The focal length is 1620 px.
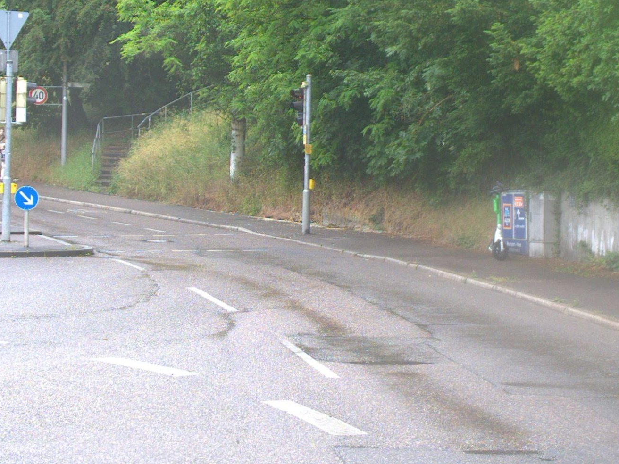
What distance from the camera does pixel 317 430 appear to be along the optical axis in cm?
1035

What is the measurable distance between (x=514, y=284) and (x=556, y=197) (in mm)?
4855

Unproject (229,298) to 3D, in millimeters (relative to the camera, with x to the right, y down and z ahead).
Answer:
(-1013, 830, 20291)

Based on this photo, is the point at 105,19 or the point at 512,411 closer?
the point at 512,411

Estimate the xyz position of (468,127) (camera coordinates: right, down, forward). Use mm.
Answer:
(3157, -2075, 32204)

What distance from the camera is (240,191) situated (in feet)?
136

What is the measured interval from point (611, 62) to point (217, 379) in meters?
10.8

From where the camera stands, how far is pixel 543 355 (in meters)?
14.9

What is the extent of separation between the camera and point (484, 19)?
24.9 m

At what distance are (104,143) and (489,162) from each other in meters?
24.4

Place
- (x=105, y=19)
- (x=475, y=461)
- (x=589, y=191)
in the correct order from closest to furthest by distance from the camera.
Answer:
(x=475, y=461), (x=589, y=191), (x=105, y=19)

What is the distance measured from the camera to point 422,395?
39.9ft

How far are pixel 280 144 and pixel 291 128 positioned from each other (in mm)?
917

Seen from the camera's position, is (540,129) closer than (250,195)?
Yes

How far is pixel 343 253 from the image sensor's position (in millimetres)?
29806

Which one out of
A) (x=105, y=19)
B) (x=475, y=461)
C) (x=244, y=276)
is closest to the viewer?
(x=475, y=461)

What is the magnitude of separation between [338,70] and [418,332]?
19.2 m

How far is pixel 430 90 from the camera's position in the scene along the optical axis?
109 ft

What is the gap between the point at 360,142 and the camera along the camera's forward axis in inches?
1402

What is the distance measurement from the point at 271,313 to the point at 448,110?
12.9 meters

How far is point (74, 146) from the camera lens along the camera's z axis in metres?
53.6

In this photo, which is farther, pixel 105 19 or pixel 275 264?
pixel 105 19

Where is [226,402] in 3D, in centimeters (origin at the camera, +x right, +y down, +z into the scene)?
(-59, 120, 1143)
